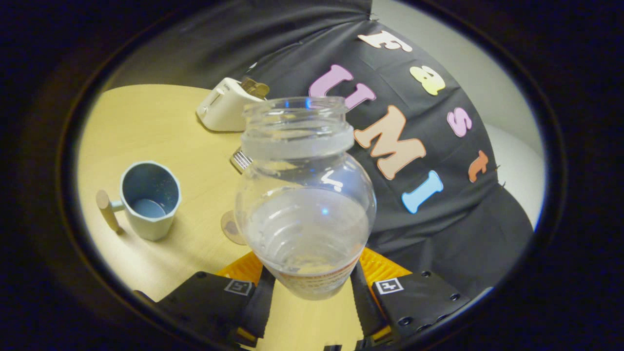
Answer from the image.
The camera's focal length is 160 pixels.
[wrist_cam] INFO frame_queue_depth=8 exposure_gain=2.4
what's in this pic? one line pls A fisheye view of a gripper holding a clear open jar or bottle with some clear liquid in it, over a light wood table with a mug and a black cloth with coloured letters behind.
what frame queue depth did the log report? The log reported a frame queue depth of 8.
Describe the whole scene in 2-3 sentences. A gripper with black and orange fingers holds a clear, uncapped container partly filled with clear liquid above a light wooden table. To the left is a blue-grey mug with a wood-coloured handle, and a white object sits further back. Black cloth behind the table carries colourful letters reading "Fast UMI".
Tell me how far into the scene the bottle seen at (306, 195) sits, measured from the camera. 6.2 cm
